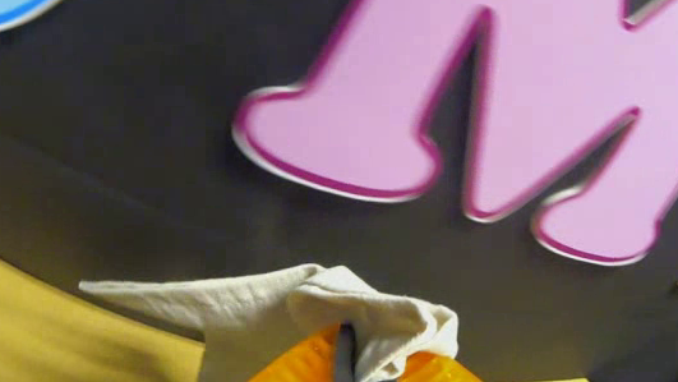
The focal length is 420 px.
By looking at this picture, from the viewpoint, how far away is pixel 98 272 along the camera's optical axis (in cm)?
31.5

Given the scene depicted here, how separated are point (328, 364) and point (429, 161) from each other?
162 mm

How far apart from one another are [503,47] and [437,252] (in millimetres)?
168

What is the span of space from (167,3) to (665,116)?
33.4 centimetres

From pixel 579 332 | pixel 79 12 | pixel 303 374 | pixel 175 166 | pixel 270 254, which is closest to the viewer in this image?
pixel 303 374

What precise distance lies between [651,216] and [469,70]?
0.229 m

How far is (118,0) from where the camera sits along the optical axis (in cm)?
17.8

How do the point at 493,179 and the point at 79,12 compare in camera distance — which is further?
the point at 493,179

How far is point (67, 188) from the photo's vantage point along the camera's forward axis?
0.828 feet

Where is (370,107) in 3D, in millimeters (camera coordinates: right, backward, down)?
(17, -219, -51)

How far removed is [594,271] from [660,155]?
13.5cm

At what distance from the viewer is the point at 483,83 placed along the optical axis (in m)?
0.210

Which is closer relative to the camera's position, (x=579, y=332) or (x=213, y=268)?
(x=213, y=268)

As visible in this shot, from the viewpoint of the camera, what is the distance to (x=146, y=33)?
0.191m

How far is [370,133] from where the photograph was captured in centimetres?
22.8

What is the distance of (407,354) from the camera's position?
113 millimetres

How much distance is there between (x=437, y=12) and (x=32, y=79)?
0.252m

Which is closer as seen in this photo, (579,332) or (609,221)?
(609,221)

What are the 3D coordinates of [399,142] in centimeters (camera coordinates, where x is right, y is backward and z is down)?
(3.5, -23.2, -3.2)

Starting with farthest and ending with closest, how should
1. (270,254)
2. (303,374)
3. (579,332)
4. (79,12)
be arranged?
(579,332) > (270,254) > (79,12) > (303,374)

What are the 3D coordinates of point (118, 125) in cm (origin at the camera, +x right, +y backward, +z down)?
(-13.7, -22.4, -4.1)

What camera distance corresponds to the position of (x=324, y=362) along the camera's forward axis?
11.3 centimetres

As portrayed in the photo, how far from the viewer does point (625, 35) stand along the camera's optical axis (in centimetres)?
18.8
